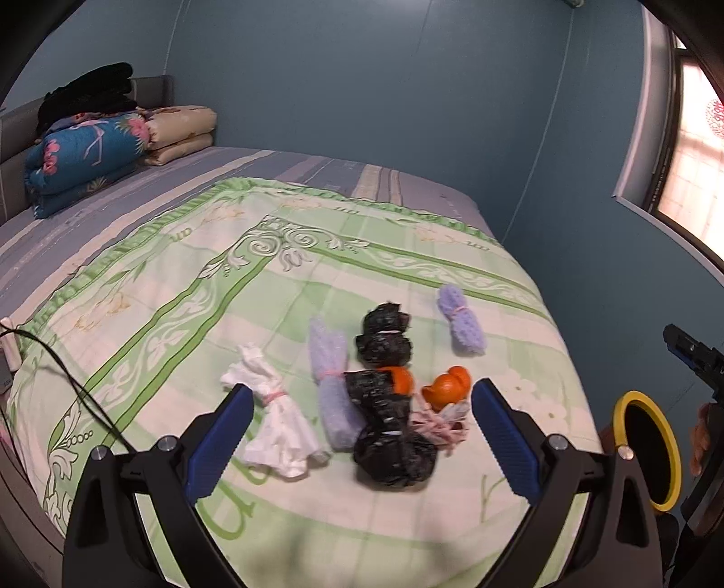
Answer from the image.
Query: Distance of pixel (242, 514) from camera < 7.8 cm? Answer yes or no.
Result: No.
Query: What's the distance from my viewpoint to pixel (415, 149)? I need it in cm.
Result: 140.6 cm.
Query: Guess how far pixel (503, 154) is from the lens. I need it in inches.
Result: 51.3 in.
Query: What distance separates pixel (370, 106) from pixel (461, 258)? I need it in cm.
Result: 126.6 cm.
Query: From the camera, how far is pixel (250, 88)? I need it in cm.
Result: 125.6 cm.
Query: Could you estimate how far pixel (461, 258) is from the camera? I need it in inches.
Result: 23.1 in.
